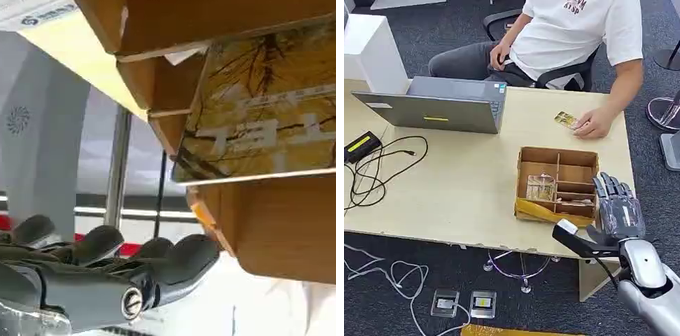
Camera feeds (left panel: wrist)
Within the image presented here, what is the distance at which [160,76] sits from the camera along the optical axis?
160 mm

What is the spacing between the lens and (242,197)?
0.792 ft

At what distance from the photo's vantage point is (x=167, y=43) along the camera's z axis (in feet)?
0.43

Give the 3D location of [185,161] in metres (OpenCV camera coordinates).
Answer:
(0.003, -0.001, 0.090)

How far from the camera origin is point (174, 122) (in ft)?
0.57

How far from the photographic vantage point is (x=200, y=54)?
15.8cm

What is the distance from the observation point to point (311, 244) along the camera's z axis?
0.733 feet

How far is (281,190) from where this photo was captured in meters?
0.24

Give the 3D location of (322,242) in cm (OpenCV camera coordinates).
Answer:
(7.2, 3.5, 22.1)

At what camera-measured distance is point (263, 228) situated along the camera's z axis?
235 mm

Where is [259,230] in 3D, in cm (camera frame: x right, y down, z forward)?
(4.6, 3.2, 23.5)

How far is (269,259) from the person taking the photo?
9.02 inches
